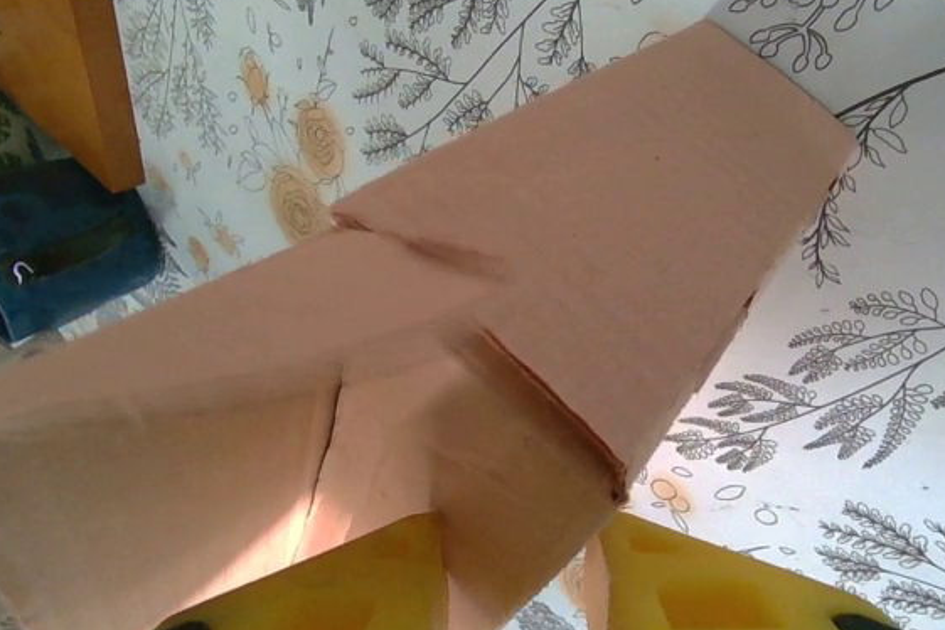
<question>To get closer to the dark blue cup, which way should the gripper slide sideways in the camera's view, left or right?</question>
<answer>left</answer>
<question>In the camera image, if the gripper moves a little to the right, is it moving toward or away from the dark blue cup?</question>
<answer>away from</answer>
